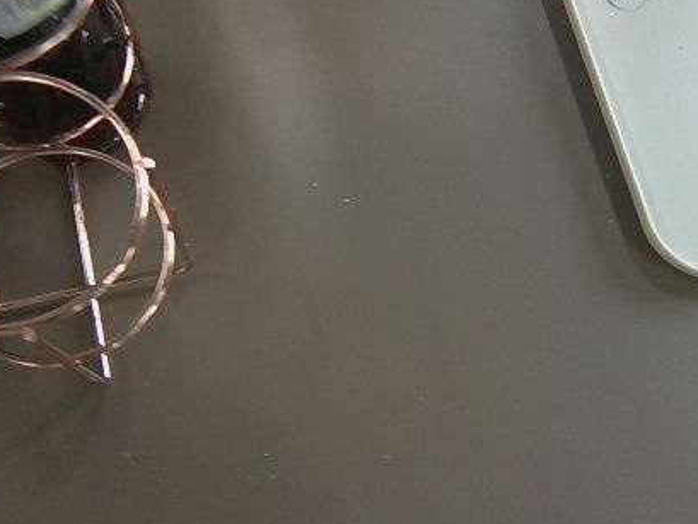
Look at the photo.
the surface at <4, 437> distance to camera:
34.3 centimeters.
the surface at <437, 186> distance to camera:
39.2 centimeters.
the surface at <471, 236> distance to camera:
38.6 centimeters.
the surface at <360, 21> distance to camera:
41.6 centimeters.
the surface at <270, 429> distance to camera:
35.3 centimeters.
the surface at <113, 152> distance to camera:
37.8 centimeters.
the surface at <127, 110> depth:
35.4 centimeters.
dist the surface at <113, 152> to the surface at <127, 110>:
3.1 centimeters.
